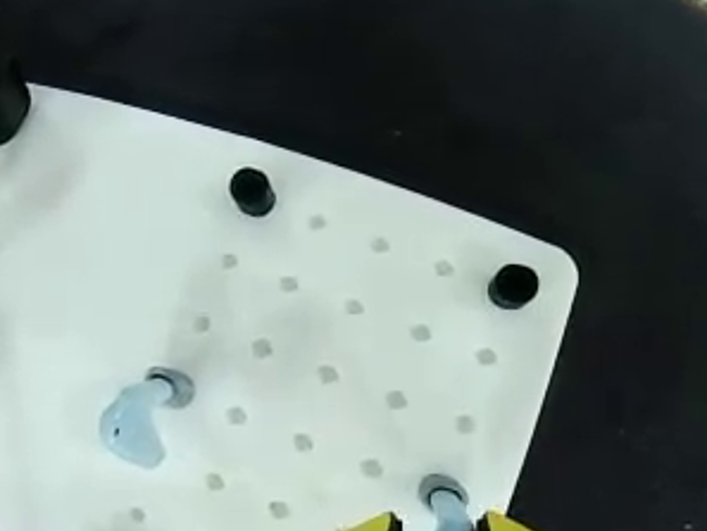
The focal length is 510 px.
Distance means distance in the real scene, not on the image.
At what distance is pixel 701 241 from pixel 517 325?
8.2cm

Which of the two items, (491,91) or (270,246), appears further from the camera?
(491,91)

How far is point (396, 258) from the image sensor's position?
0.145m

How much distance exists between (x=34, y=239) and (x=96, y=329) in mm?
46

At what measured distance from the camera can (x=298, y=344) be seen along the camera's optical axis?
0.139 meters

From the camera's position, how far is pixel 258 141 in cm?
15.9

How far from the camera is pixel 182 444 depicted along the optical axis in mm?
132

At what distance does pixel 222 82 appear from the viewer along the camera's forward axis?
17.5cm

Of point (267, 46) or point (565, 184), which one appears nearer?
point (565, 184)

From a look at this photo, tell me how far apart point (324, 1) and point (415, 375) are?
0.495 feet

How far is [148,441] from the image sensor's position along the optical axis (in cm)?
10.9

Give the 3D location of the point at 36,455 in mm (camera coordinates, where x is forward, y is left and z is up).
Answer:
(131, 106, -55)

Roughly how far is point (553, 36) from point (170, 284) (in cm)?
16.8

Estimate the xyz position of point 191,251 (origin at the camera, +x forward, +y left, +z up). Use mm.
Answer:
(148, 49, 5)

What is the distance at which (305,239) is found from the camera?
0.486 ft

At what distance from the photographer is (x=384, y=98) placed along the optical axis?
0.556 ft

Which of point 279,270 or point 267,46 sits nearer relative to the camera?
point 279,270
